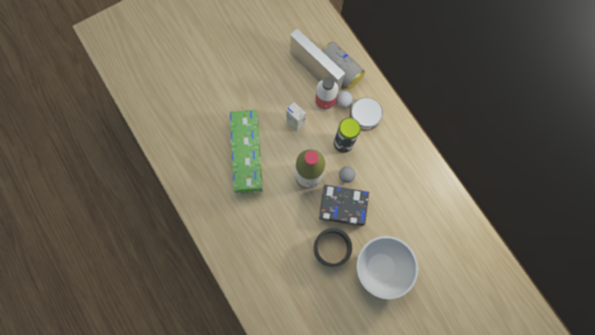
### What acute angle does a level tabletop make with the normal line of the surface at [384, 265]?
90 degrees

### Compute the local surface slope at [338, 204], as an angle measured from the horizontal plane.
0 degrees

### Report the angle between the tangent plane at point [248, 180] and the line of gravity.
90 degrees

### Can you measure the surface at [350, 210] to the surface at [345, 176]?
3.4 inches

